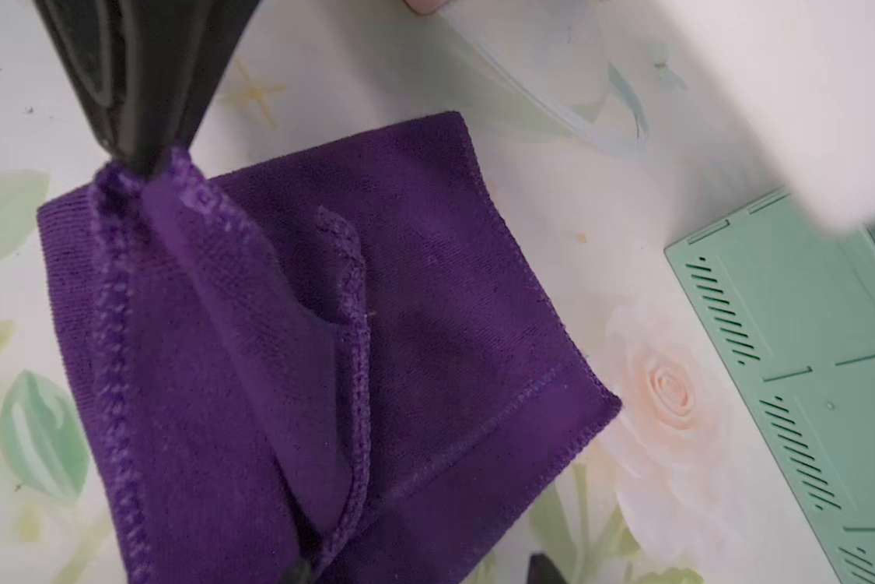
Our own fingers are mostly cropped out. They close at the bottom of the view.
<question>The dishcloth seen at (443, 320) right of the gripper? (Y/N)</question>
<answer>Y</answer>
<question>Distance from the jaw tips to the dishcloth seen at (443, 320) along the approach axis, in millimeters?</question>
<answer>Roughly 129mm.</answer>
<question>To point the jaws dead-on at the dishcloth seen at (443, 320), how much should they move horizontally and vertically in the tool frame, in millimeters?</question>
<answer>16mm right, then 27mm down.</answer>
